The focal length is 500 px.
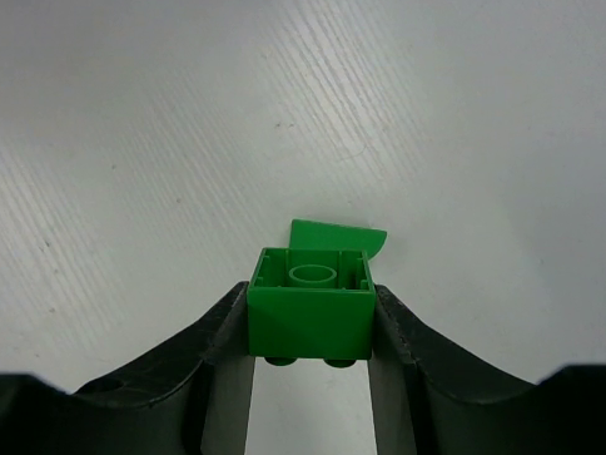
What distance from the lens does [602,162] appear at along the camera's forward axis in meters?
0.281

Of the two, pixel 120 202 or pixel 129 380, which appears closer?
pixel 129 380

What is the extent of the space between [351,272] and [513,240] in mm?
166

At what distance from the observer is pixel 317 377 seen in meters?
0.267

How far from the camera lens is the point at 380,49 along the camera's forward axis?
27.7 cm

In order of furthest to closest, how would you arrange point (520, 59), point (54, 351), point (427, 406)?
point (520, 59), point (54, 351), point (427, 406)

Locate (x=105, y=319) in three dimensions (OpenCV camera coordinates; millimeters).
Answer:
(-105, 49, 263)

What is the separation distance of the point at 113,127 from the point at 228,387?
205 millimetres

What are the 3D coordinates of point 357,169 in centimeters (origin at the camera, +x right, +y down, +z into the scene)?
(3.0, -3.2, 27.3)

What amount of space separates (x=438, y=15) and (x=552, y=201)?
12.5cm

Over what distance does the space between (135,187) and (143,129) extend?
3.2 centimetres

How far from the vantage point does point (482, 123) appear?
0.913ft

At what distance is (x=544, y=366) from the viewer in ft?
0.896

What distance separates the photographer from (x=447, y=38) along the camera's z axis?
0.280 meters

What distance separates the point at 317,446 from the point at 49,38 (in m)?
0.266

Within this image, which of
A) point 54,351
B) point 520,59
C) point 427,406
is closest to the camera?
point 427,406

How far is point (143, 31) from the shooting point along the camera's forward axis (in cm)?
27.1

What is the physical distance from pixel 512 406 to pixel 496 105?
0.269 m

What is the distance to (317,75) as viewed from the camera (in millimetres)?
275

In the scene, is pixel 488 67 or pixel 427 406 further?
pixel 488 67

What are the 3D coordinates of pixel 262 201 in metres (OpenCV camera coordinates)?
(-0.022, -0.014, 0.270)

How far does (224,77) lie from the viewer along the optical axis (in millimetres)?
272
